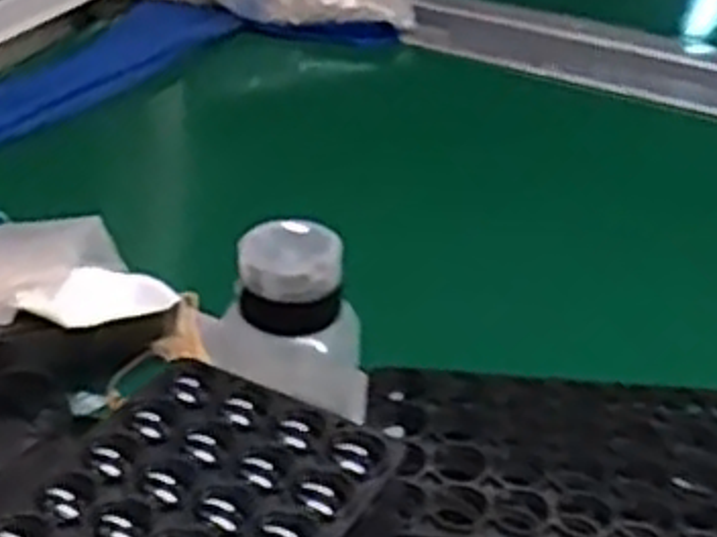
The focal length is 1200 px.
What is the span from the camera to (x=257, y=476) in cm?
40.2

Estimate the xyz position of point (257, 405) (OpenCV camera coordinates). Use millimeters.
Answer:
(-37, 50, 435)

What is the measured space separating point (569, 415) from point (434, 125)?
51.8 cm

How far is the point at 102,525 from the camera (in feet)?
1.245

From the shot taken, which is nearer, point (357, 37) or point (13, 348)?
point (13, 348)

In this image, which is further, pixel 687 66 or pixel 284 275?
pixel 687 66

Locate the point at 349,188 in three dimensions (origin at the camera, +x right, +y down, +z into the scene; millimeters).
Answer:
(-8, -70, 1045)

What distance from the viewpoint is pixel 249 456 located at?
413 millimetres

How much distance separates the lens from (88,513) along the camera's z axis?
384 mm

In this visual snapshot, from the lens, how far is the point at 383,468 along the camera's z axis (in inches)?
16.01

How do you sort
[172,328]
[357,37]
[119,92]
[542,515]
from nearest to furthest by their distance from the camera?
[542,515]
[172,328]
[119,92]
[357,37]

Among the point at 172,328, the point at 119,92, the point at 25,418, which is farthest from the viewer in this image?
the point at 119,92

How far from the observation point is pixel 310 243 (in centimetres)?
50.8

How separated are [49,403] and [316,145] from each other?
1.823ft

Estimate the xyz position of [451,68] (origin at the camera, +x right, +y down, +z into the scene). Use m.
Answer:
(0.074, -0.161, 0.974)

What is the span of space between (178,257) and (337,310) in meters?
0.651

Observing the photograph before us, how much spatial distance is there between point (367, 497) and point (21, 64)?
668 mm

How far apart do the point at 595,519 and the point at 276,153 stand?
64.5cm

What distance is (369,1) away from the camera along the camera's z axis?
3.196ft

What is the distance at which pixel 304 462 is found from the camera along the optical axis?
0.409 metres

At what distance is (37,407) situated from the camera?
51.5 centimetres

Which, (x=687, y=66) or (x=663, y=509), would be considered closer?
(x=663, y=509)
